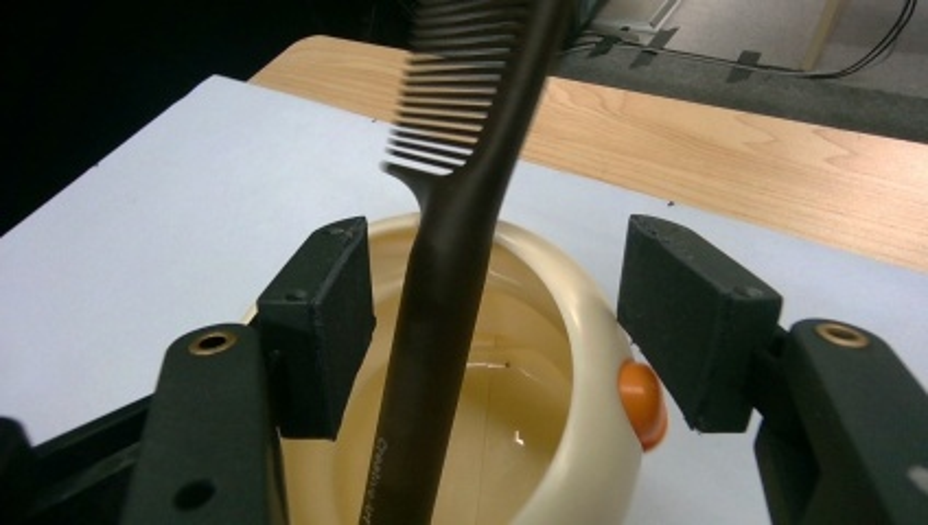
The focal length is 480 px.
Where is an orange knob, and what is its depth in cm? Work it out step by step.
Location: (640, 403)
Edge pixels: (630, 360), (658, 445)
Span in the image = √((658 - 630)² + (445 - 360)²) = 89 px
Real span ≈ 1.8 cm
Distance from the camera = focal length × real span / span in the image = 480 × 1.8 / 89 = 9.7 cm
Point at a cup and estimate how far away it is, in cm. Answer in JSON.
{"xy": [570, 329], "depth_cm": 10.1}
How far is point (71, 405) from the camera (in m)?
0.240
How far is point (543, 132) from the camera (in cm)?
31.2
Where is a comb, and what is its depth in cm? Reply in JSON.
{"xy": [460, 219], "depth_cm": 8.8}
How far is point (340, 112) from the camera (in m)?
0.340
